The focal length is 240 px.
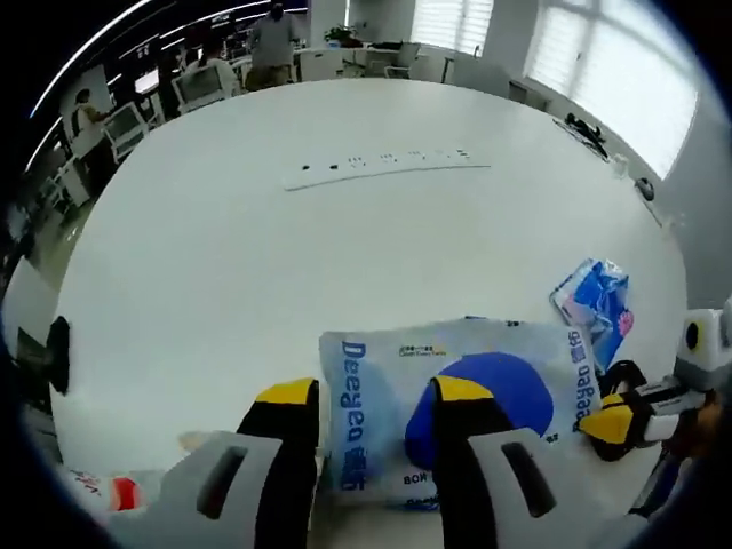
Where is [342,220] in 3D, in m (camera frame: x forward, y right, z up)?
(0.216, -0.029, 0.048)

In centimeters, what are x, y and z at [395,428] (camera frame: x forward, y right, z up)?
(11.4, 1.2, -8.6)

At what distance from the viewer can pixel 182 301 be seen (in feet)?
0.509

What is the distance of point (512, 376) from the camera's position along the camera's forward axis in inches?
5.26

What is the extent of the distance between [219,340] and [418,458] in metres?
0.152

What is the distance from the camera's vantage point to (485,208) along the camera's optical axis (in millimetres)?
247

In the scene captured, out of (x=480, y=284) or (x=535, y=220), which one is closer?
(x=480, y=284)

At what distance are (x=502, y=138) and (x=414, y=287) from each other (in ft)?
1.422

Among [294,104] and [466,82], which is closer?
[294,104]

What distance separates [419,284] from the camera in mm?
184

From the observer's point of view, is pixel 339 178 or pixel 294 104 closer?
pixel 339 178

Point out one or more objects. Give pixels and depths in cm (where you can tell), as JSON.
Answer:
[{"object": "white table", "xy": [287, 252], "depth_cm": 19.1}, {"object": "black cable", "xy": [623, 375]}, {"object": "long white power strip", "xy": [383, 169], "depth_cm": 26.8}]

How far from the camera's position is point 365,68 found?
2177mm

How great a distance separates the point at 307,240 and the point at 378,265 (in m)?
0.064

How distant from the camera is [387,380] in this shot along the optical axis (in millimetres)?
129

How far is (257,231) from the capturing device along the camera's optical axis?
0.201 metres

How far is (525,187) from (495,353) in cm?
27.6

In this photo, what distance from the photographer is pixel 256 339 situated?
0.149 metres
